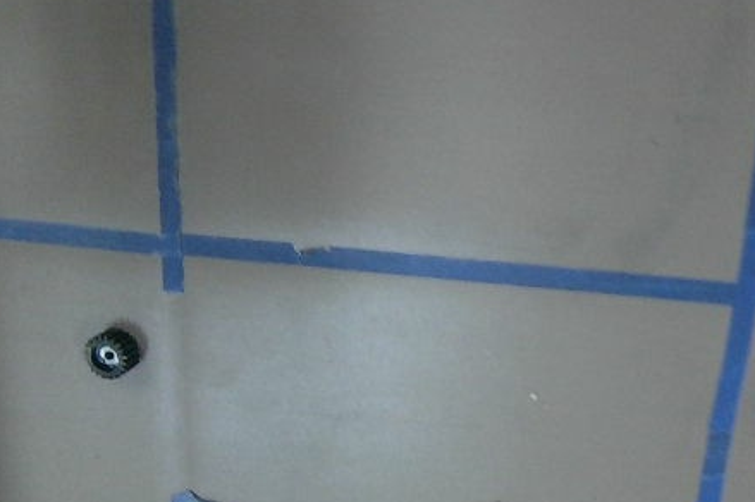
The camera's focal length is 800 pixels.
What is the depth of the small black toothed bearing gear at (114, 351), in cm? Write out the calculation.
True size ≈ 2.3 cm
Endpoints: (89, 364), (136, 341)
Apparent size = √((136 - 89)² + (364 - 341)²) = 52 px
Distance from the camera = focal length · true size / apparent size = 800 · 2.3 / 52 = 35.4 cm
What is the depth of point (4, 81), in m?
0.338
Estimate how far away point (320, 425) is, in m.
0.368
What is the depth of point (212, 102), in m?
0.330
